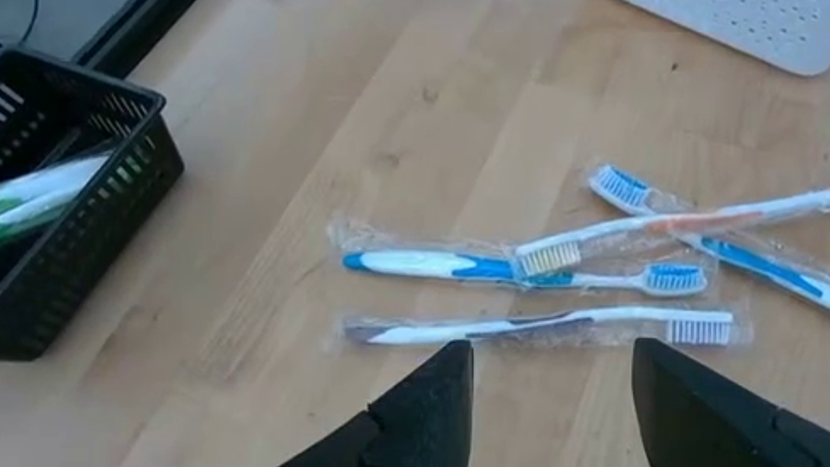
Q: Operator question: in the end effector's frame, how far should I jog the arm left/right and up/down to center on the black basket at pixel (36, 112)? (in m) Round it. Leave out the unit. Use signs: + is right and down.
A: -0.28, -0.03
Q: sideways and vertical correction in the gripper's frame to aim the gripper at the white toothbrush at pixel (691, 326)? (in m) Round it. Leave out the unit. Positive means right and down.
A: +0.08, +0.06
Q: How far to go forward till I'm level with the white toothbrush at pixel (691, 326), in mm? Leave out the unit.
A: 137
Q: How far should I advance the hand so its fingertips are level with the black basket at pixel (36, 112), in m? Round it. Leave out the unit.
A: 0.23
